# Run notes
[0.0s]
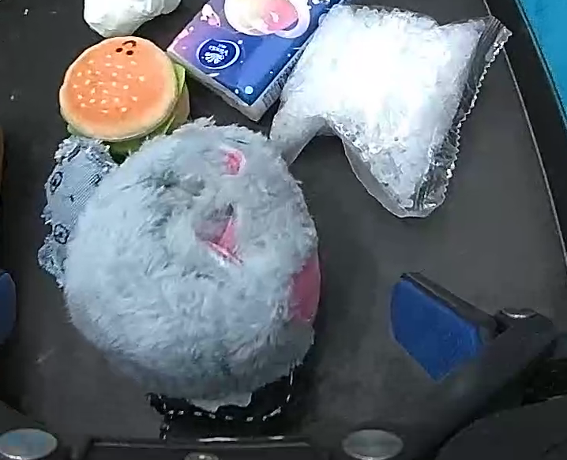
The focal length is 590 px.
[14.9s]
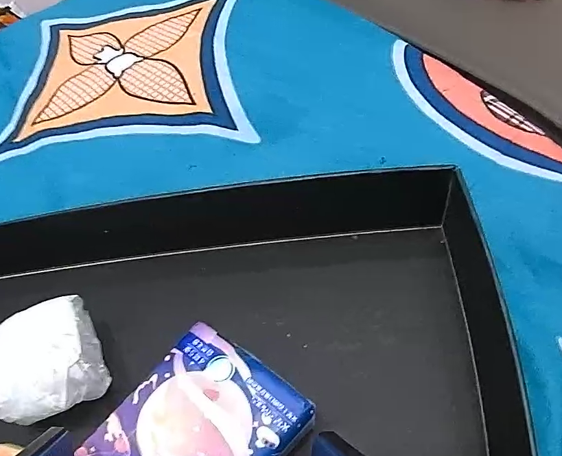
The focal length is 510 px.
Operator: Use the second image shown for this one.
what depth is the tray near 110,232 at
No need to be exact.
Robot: 8 in.
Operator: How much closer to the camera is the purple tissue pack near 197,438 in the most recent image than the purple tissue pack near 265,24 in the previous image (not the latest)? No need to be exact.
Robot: 3 in.
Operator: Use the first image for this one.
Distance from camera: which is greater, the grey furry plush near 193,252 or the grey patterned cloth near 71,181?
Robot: The grey patterned cloth.
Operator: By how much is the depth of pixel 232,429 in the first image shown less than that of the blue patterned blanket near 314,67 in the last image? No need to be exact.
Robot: 4 in.
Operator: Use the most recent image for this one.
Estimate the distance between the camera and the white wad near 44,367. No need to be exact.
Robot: 6 in.
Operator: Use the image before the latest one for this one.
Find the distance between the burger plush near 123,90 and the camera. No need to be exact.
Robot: 9 in.
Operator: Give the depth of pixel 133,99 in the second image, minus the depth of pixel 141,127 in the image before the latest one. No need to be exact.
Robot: 3 in.
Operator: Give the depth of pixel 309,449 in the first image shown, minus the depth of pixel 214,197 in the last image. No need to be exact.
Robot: -5 in.
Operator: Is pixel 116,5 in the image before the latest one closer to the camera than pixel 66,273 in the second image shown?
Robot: No.
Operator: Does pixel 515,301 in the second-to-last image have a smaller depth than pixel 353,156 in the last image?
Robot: Yes.
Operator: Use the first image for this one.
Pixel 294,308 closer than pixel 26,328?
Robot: Yes.
